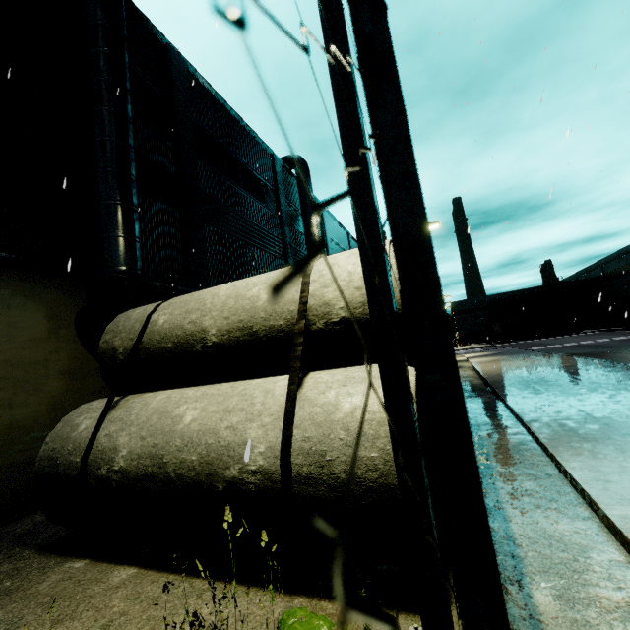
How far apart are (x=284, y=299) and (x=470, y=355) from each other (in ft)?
106

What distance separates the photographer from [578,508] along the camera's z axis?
375 centimetres

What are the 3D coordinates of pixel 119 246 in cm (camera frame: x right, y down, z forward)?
(-458, -161, 739)

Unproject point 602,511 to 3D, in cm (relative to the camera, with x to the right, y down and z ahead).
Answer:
(306, 209, 335)

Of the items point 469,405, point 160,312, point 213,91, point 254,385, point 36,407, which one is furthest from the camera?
point 213,91

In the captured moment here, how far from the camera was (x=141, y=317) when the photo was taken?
5750mm

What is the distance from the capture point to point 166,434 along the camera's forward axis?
391 cm

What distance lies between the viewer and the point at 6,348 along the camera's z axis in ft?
20.7

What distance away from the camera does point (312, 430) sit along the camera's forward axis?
3.14 m

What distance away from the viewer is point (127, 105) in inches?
326

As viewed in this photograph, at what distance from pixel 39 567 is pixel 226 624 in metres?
3.39

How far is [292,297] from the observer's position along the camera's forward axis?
14.4ft

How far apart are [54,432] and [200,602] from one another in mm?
3621

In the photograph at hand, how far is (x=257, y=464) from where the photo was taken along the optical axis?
3234 mm

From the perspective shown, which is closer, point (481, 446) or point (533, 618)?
point (533, 618)

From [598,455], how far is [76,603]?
6.90 meters

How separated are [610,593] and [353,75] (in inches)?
184

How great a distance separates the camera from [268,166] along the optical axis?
19.1 metres

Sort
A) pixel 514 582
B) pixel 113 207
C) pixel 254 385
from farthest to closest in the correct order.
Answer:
pixel 113 207, pixel 254 385, pixel 514 582

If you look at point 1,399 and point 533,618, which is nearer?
point 533,618

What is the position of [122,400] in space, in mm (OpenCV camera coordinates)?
(-3093, 1368, 5062)

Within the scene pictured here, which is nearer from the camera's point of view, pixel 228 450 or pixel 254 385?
pixel 228 450

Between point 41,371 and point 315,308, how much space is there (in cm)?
655
